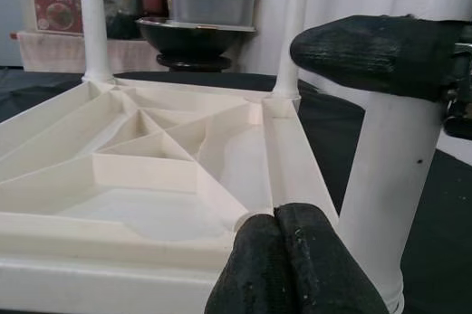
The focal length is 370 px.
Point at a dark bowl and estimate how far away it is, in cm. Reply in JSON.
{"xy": [174, 41], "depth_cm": 96.2}
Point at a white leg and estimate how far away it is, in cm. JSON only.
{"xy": [401, 127], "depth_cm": 14.4}
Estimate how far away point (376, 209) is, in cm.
17.6
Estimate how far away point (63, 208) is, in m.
0.258
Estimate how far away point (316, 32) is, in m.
0.140
